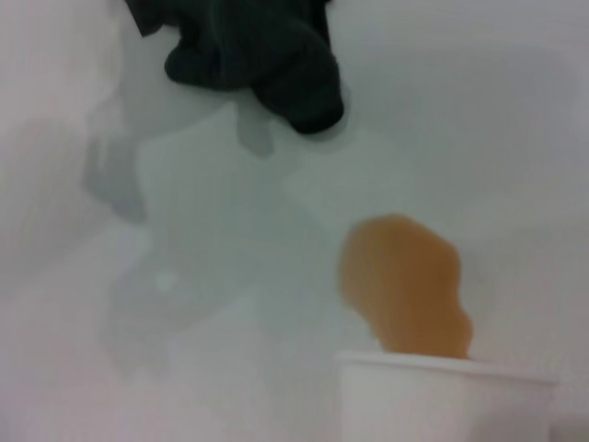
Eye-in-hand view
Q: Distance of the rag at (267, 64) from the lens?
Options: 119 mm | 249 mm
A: 249 mm
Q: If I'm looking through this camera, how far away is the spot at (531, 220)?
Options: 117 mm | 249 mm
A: 249 mm
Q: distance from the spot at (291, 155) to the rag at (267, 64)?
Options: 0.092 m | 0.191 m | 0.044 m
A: 0.044 m
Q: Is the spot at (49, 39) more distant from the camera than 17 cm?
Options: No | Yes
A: Yes
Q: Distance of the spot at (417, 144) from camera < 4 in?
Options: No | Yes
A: No
